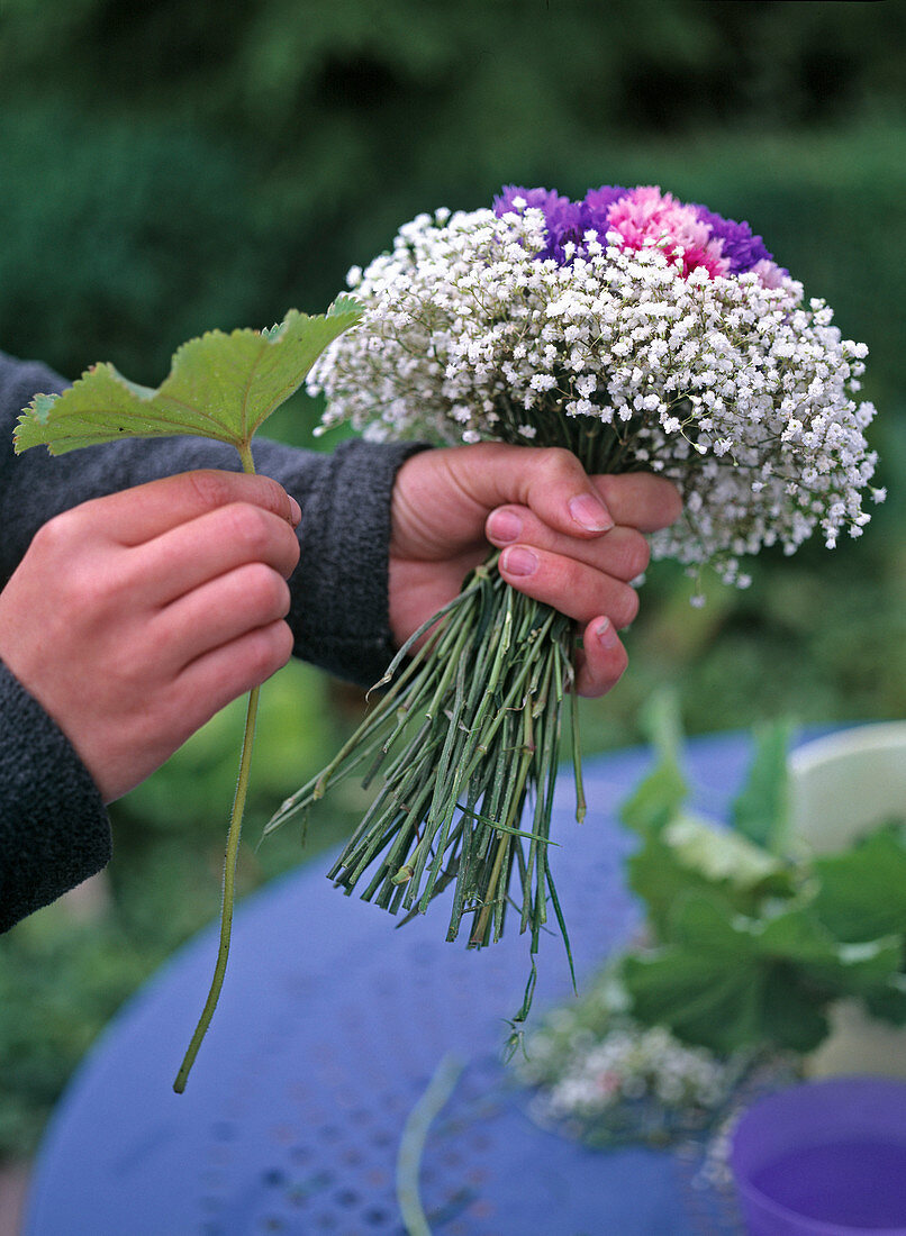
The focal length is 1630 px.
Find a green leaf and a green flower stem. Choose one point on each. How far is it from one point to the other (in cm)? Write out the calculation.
Green leaf: at (190, 388), depth: about 52.9 cm
Green flower stem: at (227, 863), depth: about 56.3 cm
Gap across the image: about 15.9 cm
Depth gap = 56.3 - 52.9 = 3.4 cm
Distance = sqrt(gap across the image^2 + depth gap^2) = sqrt(15.9^2 + 3.4^2) = 16.3 cm
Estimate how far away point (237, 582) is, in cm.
55.3
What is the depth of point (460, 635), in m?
0.63
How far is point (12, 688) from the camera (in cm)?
55.9
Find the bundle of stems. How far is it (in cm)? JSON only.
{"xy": [468, 757], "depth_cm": 58.7}
